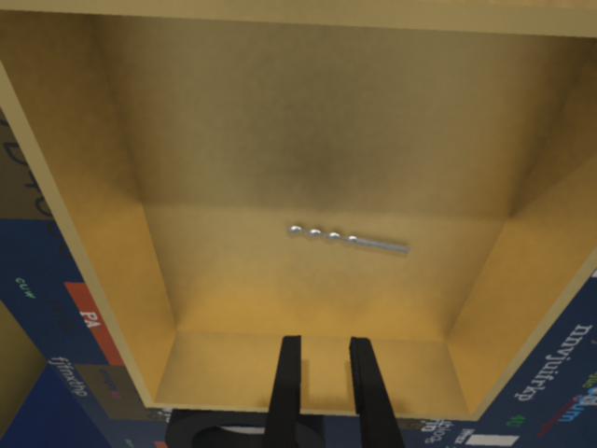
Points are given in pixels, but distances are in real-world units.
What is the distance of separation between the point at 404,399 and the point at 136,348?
0.418 ft

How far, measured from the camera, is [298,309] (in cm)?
19.1

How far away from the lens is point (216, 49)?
113mm

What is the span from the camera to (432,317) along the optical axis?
0.632 feet

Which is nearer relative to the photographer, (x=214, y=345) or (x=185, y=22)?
(x=185, y=22)

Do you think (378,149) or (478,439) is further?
(478,439)

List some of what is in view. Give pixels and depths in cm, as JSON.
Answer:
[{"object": "tray", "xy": [322, 147], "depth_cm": 13.3}]

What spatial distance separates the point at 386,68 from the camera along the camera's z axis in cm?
11.5

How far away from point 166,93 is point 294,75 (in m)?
0.043

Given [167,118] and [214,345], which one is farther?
[214,345]

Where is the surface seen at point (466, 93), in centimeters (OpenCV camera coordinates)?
(5.5, -4.3, 11.9)

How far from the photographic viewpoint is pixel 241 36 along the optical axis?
0.110 m

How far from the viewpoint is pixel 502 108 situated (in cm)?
12.2

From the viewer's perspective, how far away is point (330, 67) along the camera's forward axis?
0.378ft

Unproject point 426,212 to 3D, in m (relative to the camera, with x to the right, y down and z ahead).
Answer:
(0.053, -0.005, 0.150)

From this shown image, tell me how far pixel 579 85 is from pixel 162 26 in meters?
0.130

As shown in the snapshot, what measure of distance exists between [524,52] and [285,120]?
0.252 feet

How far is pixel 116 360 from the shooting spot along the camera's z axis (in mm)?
232
